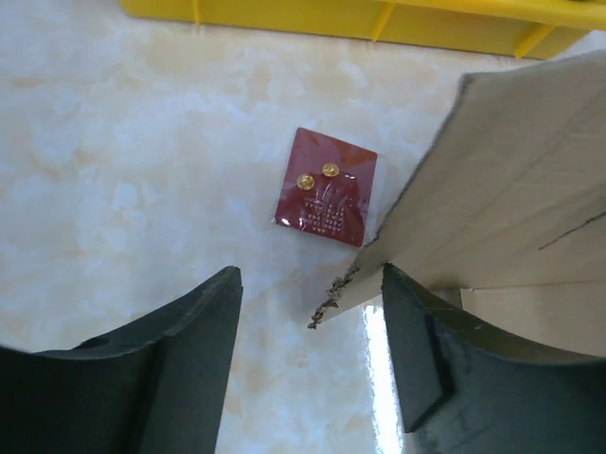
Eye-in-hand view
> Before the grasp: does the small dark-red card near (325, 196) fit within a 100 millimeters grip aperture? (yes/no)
yes
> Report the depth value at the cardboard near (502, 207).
~146 millimeters
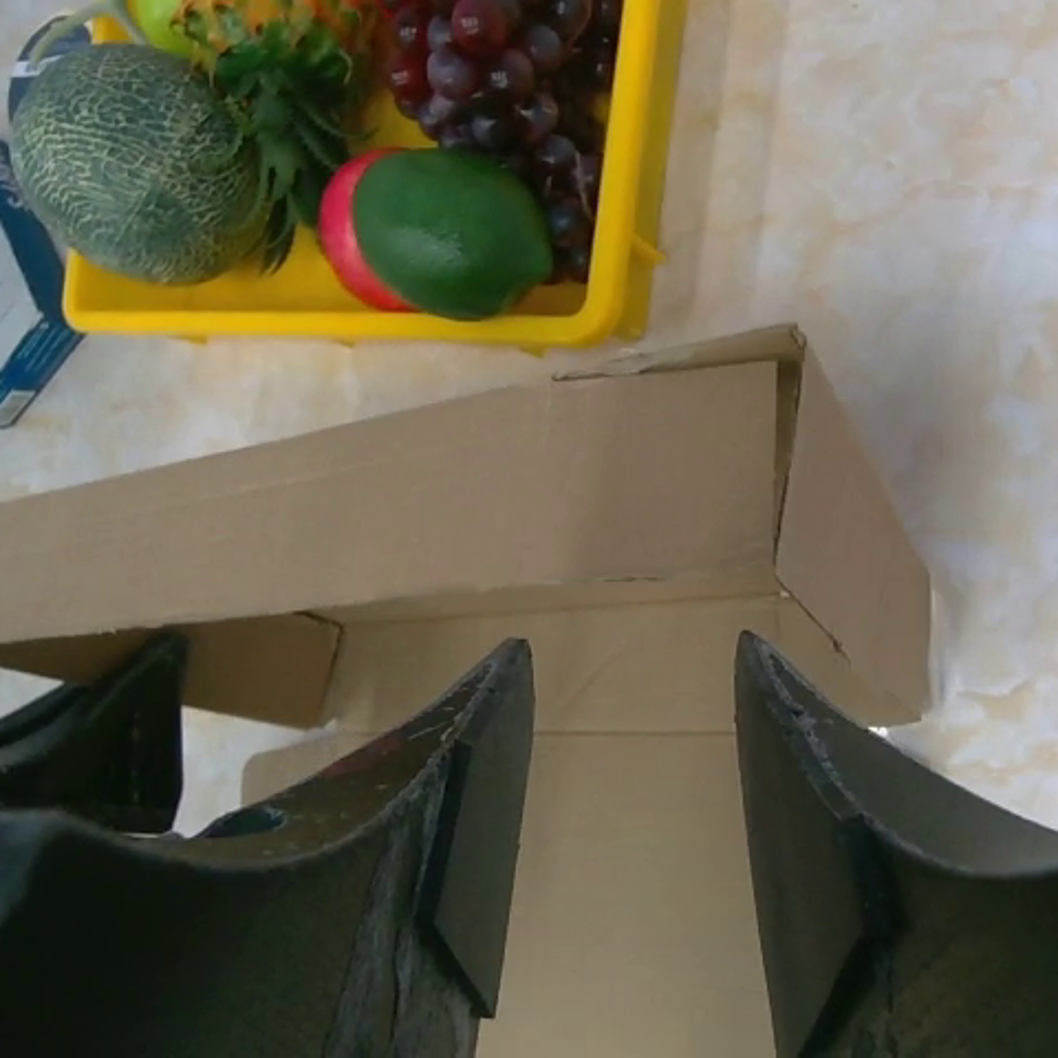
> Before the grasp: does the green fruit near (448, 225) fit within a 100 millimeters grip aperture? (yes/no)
yes
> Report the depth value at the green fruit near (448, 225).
~324 millimeters
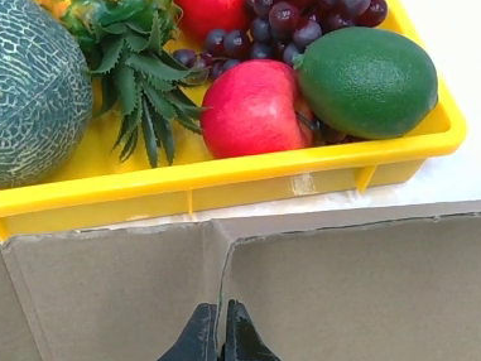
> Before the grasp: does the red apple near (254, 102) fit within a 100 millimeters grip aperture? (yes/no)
yes
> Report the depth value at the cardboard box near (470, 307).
~194 millimeters
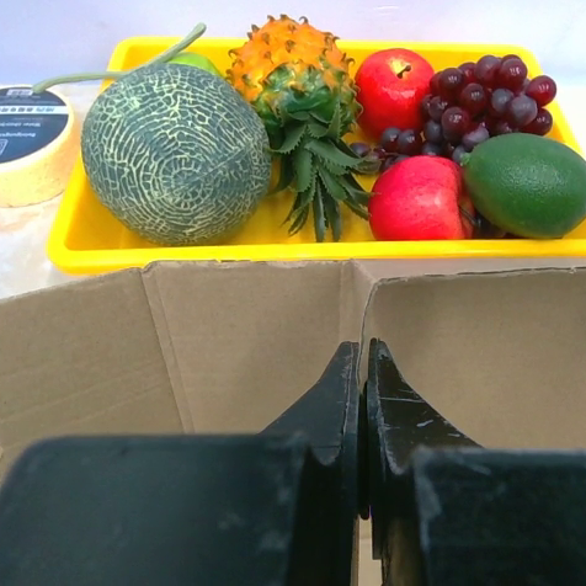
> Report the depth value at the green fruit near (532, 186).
~289 millimeters
